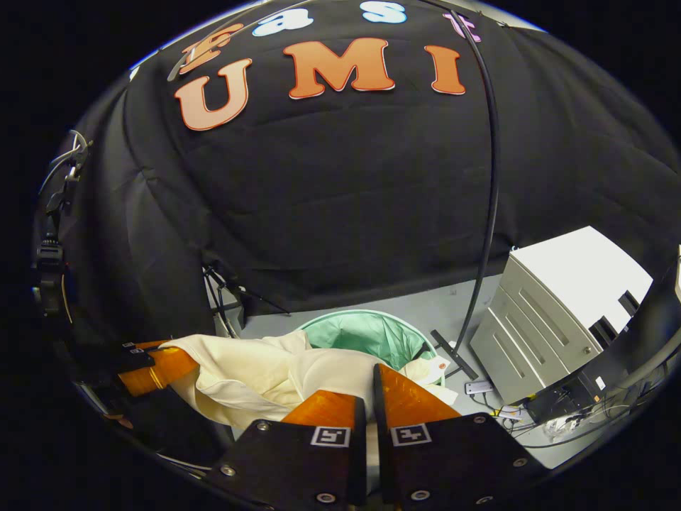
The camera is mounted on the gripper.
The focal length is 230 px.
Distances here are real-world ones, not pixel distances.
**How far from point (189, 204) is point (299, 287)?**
715 mm

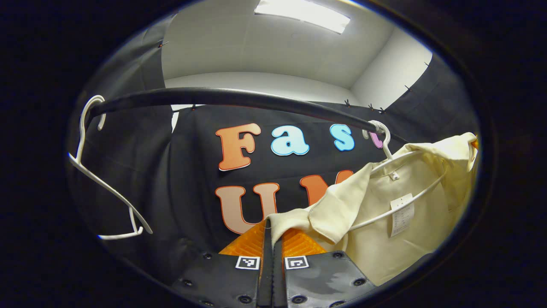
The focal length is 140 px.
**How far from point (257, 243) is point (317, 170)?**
674 mm

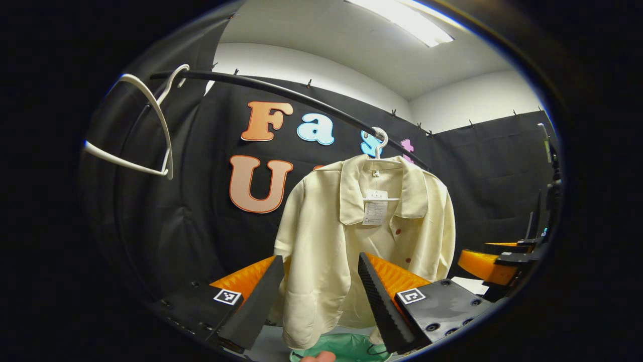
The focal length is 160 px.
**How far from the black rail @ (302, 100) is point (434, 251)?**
435 mm

